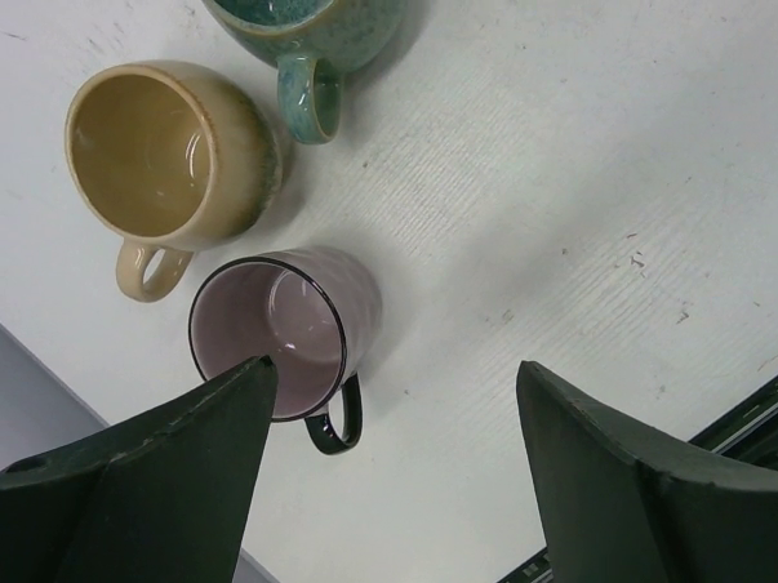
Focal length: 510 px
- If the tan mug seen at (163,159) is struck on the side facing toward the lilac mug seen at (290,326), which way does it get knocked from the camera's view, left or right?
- left
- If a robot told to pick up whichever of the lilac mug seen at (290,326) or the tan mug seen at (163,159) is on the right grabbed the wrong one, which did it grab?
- the tan mug
